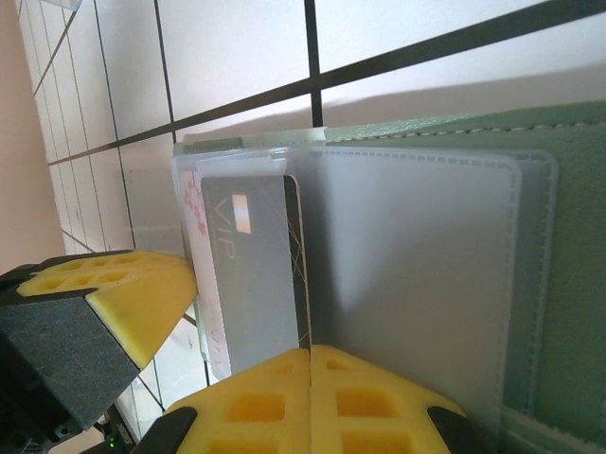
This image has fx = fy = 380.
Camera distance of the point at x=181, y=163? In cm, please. The distance from the camera to the point at x=181, y=163 is 13.2 centimeters.
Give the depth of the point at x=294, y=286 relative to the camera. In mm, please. The camera is separated from the point at x=294, y=286 by 92 millimeters.
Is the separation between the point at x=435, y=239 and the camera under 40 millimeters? no
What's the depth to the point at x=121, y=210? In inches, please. The point at x=121, y=210 sits 10.7 inches from the camera.
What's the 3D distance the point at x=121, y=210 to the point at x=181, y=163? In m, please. From the point at x=121, y=210 to the point at x=181, y=163 it is 0.167 meters.
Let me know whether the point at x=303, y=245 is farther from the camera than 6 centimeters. yes
